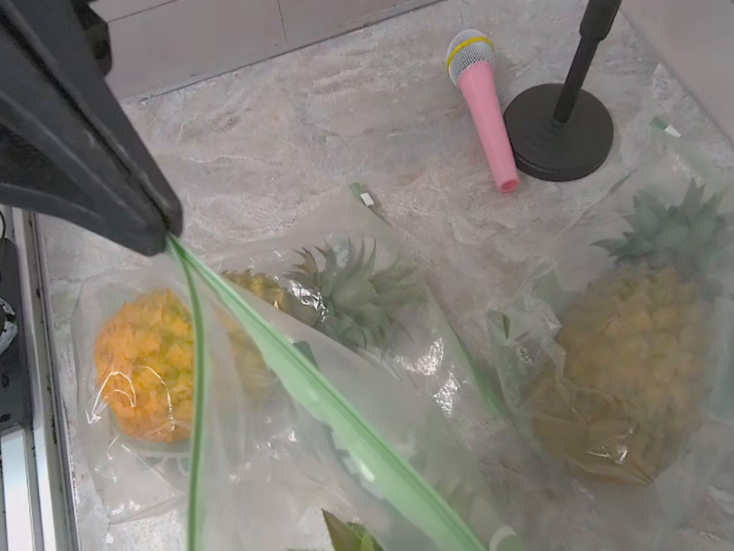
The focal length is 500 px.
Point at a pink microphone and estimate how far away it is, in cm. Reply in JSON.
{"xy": [472, 52], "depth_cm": 53.1}
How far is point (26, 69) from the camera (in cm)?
11.8
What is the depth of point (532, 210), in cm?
51.3
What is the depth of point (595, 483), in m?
0.41
